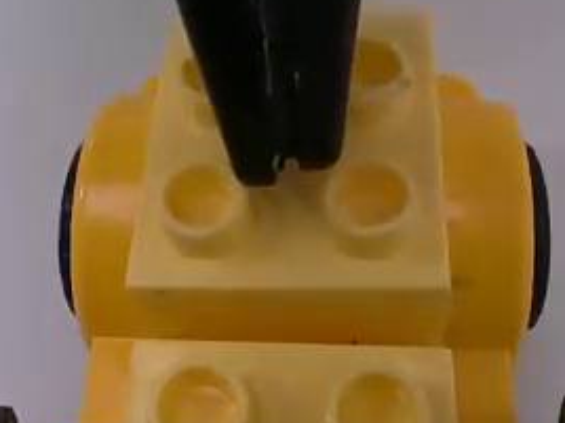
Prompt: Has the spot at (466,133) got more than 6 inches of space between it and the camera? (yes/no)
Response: No.

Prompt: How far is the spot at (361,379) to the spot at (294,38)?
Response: About 1.2 inches, straight-line.

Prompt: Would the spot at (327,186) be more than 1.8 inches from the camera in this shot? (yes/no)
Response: Yes.

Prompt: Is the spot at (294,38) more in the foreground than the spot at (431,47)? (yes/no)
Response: Yes.

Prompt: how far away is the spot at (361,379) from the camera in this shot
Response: Its depth is about 3.0 inches.

